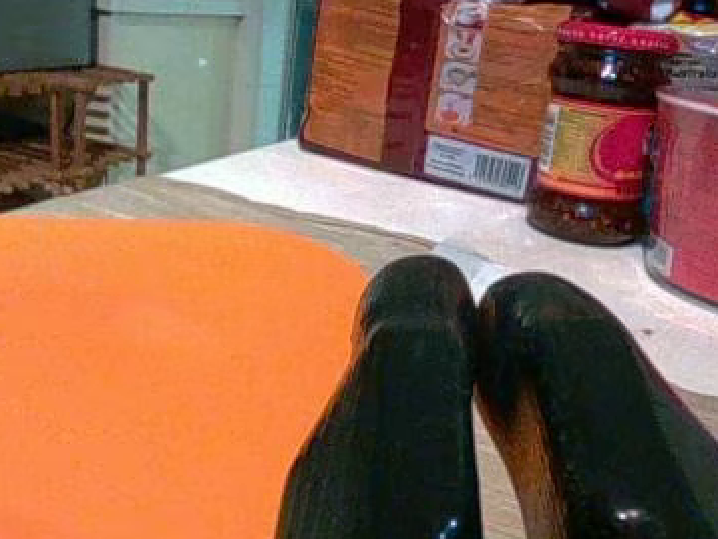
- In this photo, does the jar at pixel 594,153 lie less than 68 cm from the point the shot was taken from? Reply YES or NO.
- YES.
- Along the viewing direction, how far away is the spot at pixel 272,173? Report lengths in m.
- 0.467 m.
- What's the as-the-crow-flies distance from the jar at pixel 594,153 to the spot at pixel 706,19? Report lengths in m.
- 0.118 m.
